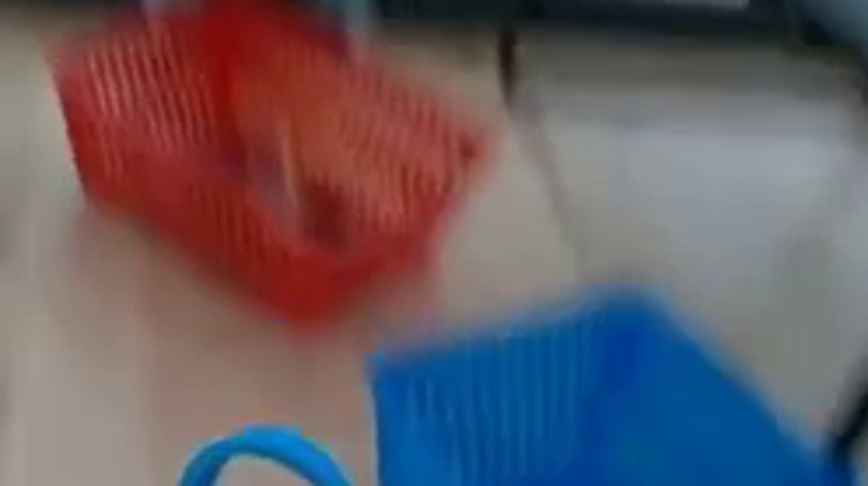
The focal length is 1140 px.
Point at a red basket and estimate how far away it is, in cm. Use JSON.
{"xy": [260, 145], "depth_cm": 51.6}
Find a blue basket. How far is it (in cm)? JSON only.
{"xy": [596, 470], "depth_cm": 39.5}
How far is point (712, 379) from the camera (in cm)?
35.8
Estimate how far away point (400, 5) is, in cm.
62.0
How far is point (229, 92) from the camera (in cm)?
52.0
